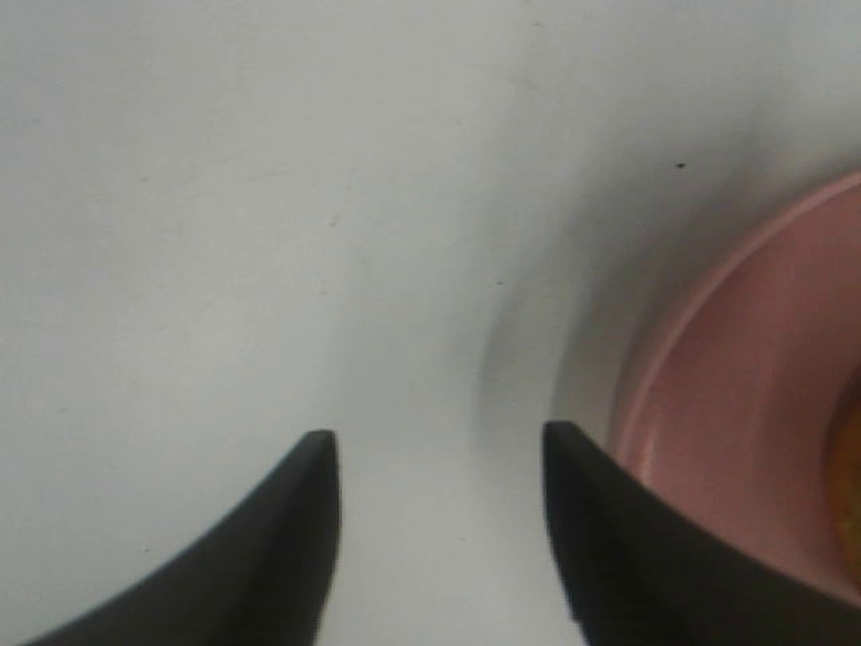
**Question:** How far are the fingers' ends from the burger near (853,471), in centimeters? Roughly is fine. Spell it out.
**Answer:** sixteen centimetres

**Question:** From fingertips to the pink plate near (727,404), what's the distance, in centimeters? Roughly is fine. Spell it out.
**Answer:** twelve centimetres

